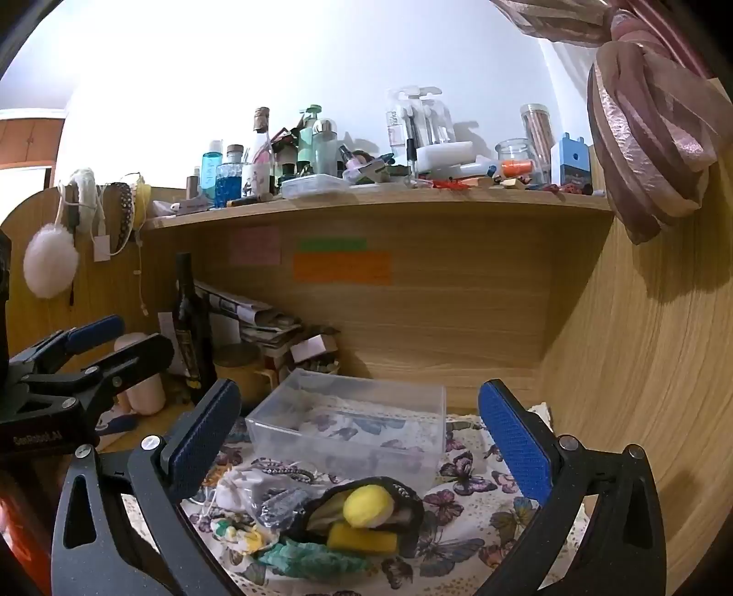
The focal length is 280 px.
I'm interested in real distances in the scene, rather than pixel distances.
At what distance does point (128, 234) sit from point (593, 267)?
2.421 feet

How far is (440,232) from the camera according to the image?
1.596 feet

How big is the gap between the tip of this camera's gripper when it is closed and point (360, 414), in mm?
371

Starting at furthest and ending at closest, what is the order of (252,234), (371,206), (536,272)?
(252,234)
(536,272)
(371,206)

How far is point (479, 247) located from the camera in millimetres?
472

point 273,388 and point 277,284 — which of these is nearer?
point 273,388

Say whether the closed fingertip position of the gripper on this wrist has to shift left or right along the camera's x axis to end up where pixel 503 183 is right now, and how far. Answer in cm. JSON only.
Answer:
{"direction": "right", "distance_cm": 16.2}

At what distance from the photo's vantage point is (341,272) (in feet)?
1.824

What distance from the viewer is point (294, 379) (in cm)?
46.4

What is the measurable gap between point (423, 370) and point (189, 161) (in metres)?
0.807

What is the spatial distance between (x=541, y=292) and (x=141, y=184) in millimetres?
801

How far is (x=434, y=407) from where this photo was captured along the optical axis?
0.438 meters

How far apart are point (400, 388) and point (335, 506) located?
237 mm

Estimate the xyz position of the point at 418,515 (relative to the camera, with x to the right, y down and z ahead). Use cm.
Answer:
(6.1, 21.6, 22.6)

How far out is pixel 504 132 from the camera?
418 mm

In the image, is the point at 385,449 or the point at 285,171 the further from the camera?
the point at 285,171

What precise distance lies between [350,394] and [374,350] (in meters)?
0.120

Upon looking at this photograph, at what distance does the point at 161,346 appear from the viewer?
0.117 meters

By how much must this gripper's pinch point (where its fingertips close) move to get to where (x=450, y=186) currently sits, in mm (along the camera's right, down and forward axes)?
(98, -163, 146)

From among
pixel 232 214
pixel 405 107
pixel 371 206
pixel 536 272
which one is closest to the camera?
pixel 371 206

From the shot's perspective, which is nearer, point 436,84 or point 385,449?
point 385,449

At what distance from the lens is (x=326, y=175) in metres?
0.296

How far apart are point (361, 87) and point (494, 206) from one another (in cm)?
40.5

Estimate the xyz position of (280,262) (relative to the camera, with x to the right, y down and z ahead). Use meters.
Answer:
(-0.167, -0.088, 0.587)

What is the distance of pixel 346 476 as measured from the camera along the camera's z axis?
32.1 centimetres

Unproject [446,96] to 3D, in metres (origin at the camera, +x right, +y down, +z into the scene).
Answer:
(0.173, -0.409, 0.427)

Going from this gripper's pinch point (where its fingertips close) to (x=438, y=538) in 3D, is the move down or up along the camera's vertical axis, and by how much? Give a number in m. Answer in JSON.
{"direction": "down", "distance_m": 0.215}
